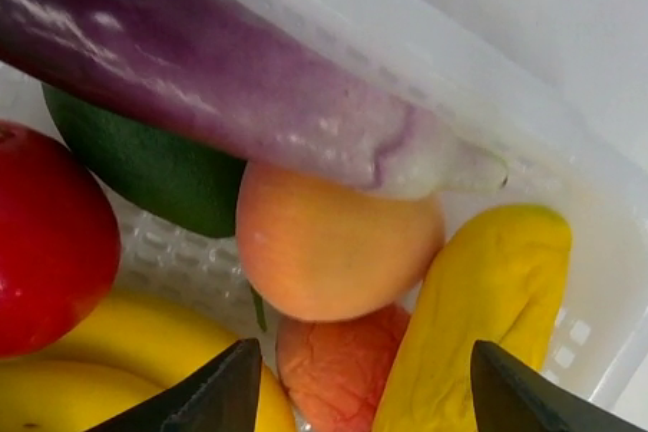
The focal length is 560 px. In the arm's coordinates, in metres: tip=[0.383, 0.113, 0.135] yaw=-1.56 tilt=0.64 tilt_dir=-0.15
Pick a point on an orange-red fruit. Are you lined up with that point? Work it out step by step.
Orange-red fruit: at (340, 368)
Going straight down, the gripper lands at: (348, 304)
Gap right in the picture ≈ -0.002 m
Gap up in the picture ≈ -0.029 m
Picture right, in the arm's axes = (cos(yaw), sin(yaw)) = (cos(-1.56), sin(-1.56)) = (0.011, -1.000)
Picture up, in the arm's axes = (-sin(yaw), cos(yaw)) = (1.000, 0.011)
Move = gap right × picture right + gap up × picture up = -0.002 × (0.011, -1.000) + (-0.029) × (1.000, 0.011) = (-0.029, 0.002) m
Target = tip + move = (0.383, 0.113) + (-0.029, 0.002) = (0.354, 0.115) m
Distance to move = √((-0.029)² + 0.002²) = 0.029 m
Lined up (within 0.02 m)? 0.029 ≥ 0.02, so no
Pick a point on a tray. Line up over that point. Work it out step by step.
Tray: at (630, 276)
Going straight down, the gripper lands at: (348, 304)
Gap right in the picture ≈ 0.090 m
Gap up in the picture ≈ 0.011 m
Picture right, in the arm's axes = (cos(yaw), sin(yaw)) = (cos(-1.56), sin(-1.56)) = (0.011, -1.000)
Picture up, in the arm's axes = (-sin(yaw), cos(yaw)) = (1.000, 0.011)
Move = gap right × picture right + gap up × picture up = 0.090 × (0.011, -1.000) + 0.011 × (1.000, 0.011) = (0.012, -0.090) m
Target = tip + move = (0.383, 0.113) + (0.012, -0.090) = (0.395, 0.023) m
Distance to move = √(0.012² + (-0.090)²) = 0.091 m
Already lined up (within 0.02 m)? 0.091 ≥ 0.02, so no
